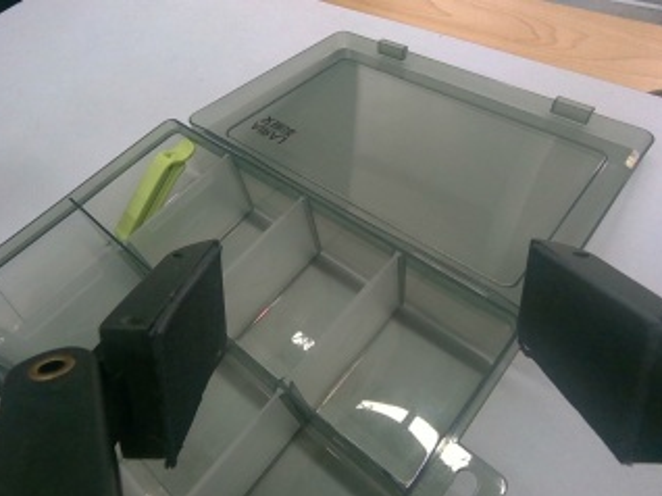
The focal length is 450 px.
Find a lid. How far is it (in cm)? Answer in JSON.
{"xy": [475, 165], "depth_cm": 23.9}
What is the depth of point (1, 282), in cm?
20.2
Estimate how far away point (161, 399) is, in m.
0.068
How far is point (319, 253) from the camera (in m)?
0.222
